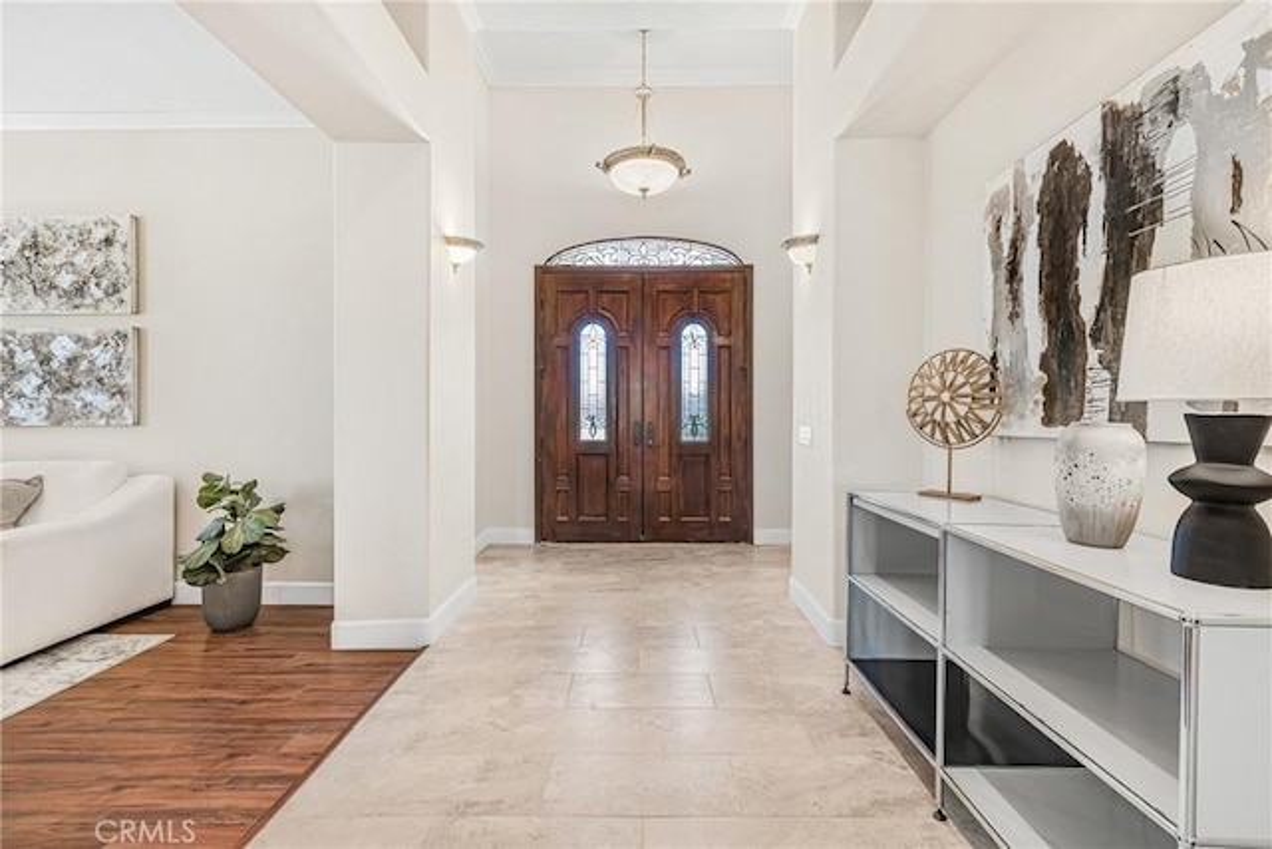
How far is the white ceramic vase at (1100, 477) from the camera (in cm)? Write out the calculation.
Edges: (1100, 422), (1100, 548)
Physical size ≈ 32.5 cm
Apparent size = 548 - 422 = 126 px
Focal length ≈ 680 px
Depth = focal length * physical size / apparent size = 680 * 32.5 / 126 = 175.4 cm
